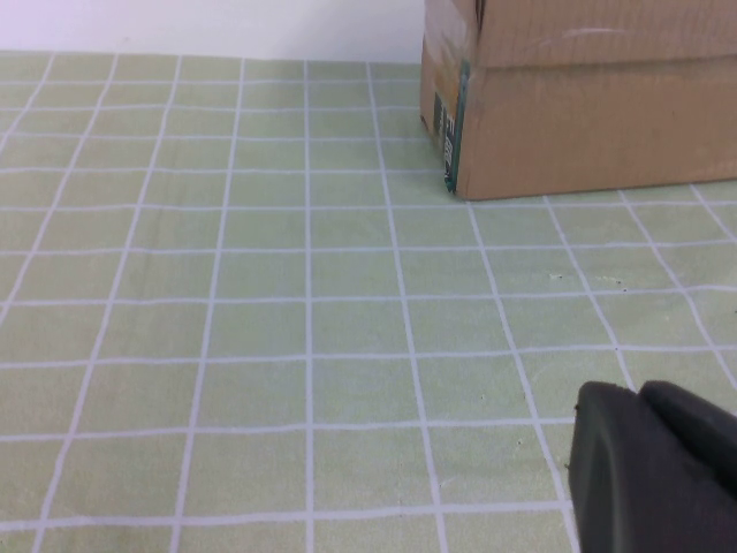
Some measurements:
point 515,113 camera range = 15.1 in
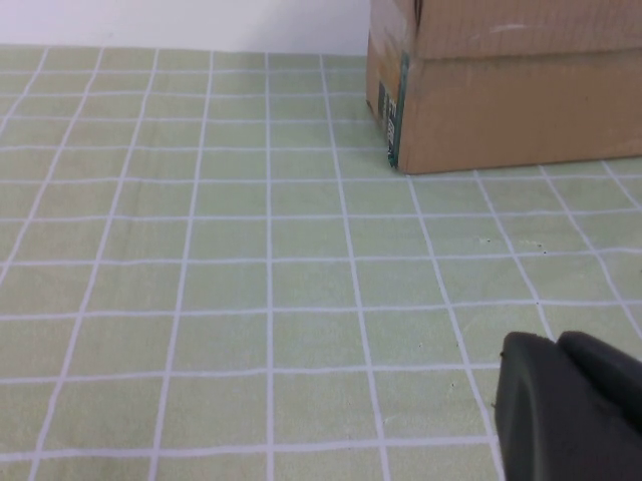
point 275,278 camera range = 13.5 in
